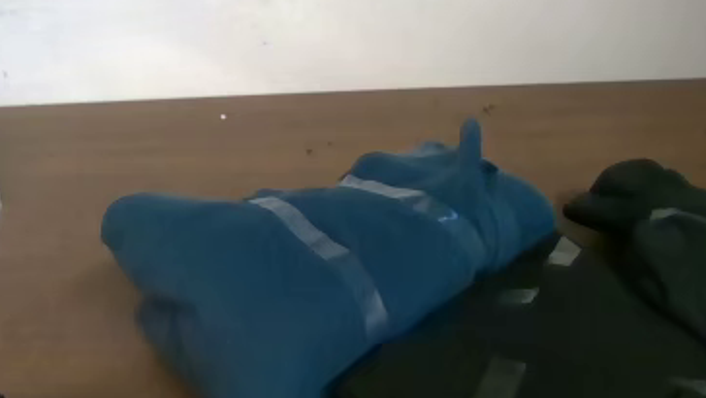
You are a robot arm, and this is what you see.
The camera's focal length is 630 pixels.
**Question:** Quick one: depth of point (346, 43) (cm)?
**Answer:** Approximately 59.2 centimeters.

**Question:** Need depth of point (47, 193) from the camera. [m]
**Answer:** The camera is 0.467 meters from point (47, 193).

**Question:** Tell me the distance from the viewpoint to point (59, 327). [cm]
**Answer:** Roughly 34.3 centimeters.

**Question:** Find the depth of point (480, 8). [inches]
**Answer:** About 22.6 inches from the camera.

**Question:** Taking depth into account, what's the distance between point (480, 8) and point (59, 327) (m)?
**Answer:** Around 0.436 meters.

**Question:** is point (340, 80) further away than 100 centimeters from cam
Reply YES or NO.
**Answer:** NO

